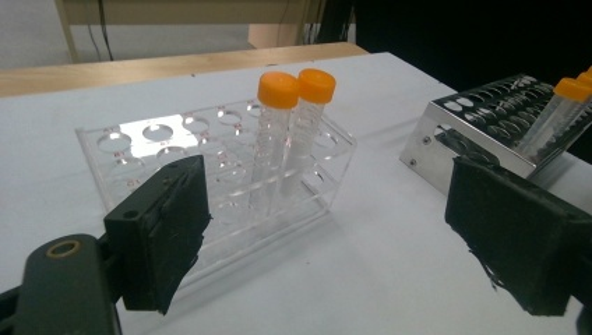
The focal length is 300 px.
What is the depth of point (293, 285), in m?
0.203
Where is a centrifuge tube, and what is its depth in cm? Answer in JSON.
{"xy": [278, 83], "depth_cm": 14.9}
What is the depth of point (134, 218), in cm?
6.1
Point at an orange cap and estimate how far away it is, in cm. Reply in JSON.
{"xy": [317, 81], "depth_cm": 16.0}
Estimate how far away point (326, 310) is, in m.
0.194
